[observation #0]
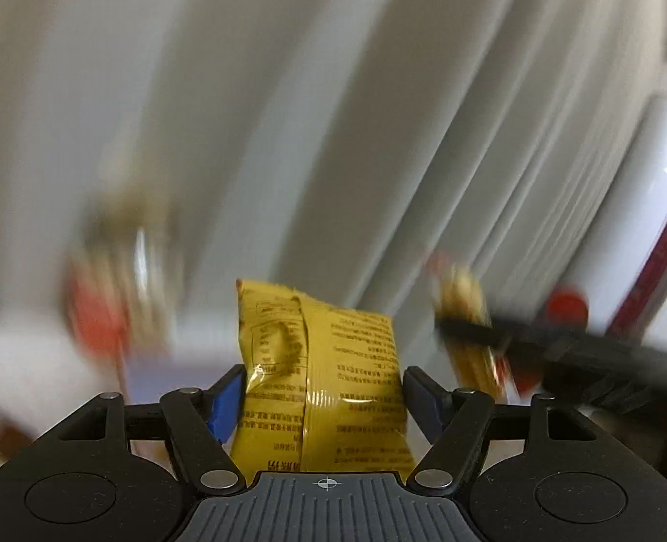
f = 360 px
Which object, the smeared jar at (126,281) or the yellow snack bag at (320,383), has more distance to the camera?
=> smeared jar
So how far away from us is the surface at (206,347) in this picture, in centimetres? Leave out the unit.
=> 30.1
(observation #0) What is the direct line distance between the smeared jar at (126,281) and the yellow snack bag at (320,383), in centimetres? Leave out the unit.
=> 24.9
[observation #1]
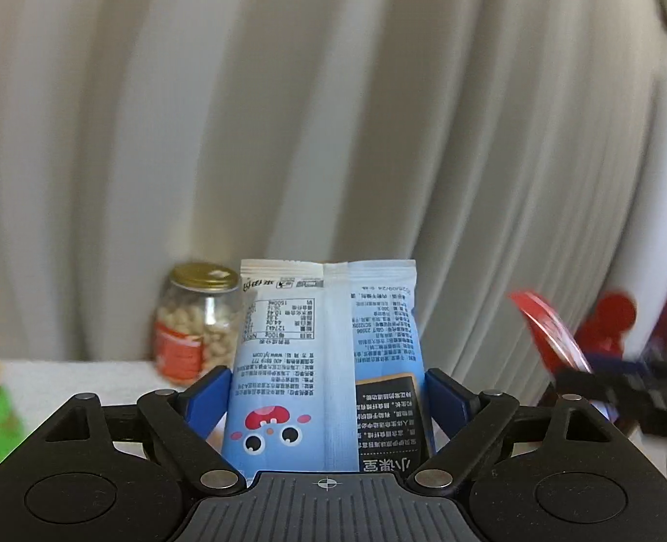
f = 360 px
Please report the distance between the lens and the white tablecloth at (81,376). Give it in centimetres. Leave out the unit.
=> 36.8
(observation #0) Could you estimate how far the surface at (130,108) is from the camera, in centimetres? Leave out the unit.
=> 26.1
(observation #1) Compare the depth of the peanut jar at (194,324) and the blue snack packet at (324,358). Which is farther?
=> peanut jar
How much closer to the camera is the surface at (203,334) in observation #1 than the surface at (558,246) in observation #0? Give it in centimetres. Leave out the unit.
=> 44.0
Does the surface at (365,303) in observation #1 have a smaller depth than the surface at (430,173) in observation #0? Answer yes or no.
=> yes
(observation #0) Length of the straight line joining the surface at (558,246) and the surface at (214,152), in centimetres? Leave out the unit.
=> 90.9
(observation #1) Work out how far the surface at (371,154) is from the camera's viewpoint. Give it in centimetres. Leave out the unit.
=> 49.6
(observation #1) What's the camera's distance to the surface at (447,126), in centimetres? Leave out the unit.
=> 46.9
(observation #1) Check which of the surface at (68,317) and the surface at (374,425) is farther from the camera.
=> surface at (68,317)
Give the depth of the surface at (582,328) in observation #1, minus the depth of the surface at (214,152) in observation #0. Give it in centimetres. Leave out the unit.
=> 85.8
